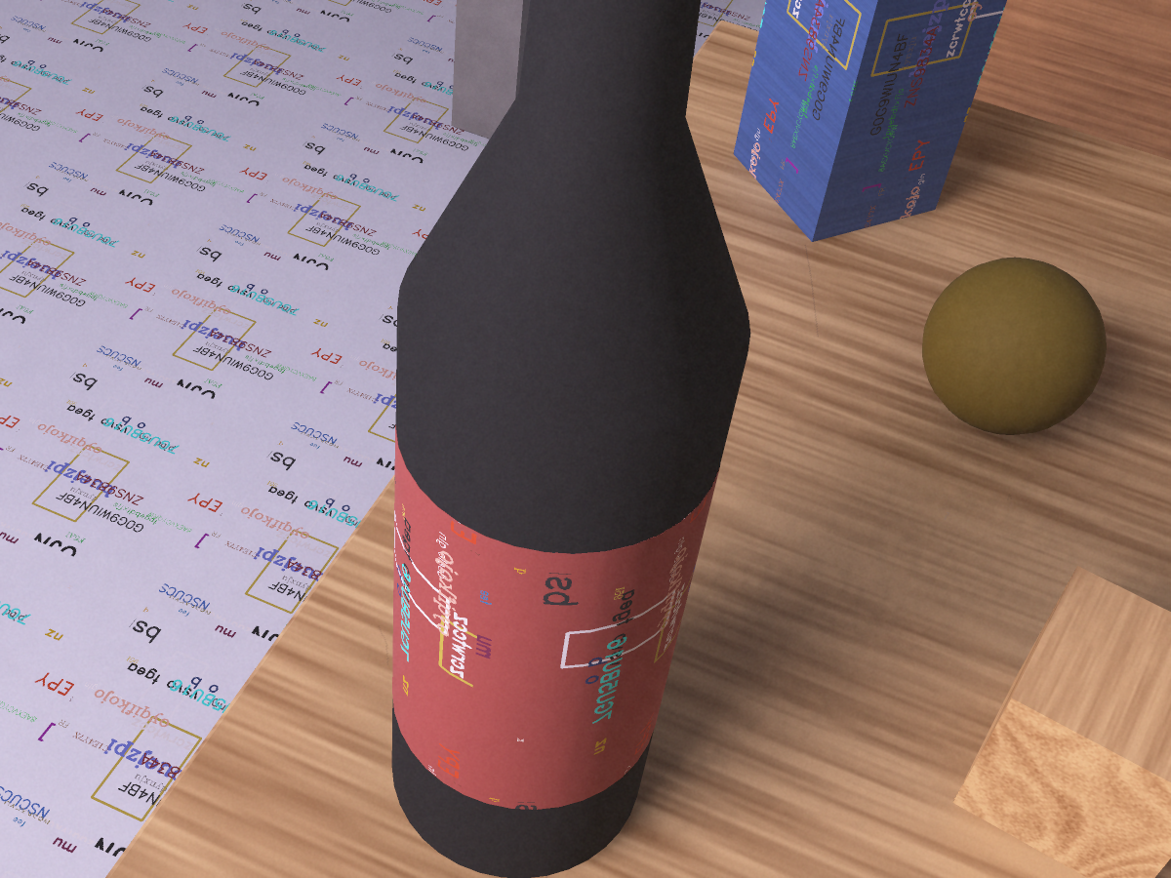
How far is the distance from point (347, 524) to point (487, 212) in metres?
1.06

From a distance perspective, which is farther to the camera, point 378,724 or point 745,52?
point 745,52

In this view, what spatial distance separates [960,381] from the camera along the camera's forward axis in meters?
0.54

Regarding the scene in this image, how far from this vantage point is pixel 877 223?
65.3cm

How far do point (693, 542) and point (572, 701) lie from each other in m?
0.05

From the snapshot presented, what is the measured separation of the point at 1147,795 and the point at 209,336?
3.921 feet

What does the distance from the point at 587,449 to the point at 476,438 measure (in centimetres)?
2.3

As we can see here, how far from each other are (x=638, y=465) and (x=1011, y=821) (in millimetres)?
219

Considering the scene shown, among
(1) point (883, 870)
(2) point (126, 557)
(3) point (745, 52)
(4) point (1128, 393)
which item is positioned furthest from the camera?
(2) point (126, 557)

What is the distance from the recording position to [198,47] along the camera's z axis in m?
1.80

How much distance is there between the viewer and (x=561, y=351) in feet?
0.93

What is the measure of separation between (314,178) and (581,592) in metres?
1.40

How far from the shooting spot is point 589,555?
1.046ft

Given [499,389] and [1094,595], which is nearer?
[499,389]

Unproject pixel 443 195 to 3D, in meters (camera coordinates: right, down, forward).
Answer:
(-0.159, -0.272, 1.653)

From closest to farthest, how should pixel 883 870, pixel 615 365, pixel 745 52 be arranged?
pixel 615 365 < pixel 883 870 < pixel 745 52

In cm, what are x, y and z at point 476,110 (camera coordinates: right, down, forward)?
(-12.6, -38.0, 170.9)

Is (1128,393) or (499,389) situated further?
(1128,393)

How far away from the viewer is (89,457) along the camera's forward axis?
1341 mm

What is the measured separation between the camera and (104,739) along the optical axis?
1148 mm

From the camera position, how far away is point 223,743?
0.45 metres

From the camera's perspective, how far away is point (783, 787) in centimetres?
45.6

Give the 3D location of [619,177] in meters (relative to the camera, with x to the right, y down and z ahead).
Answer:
(0.006, -0.048, 0.271)
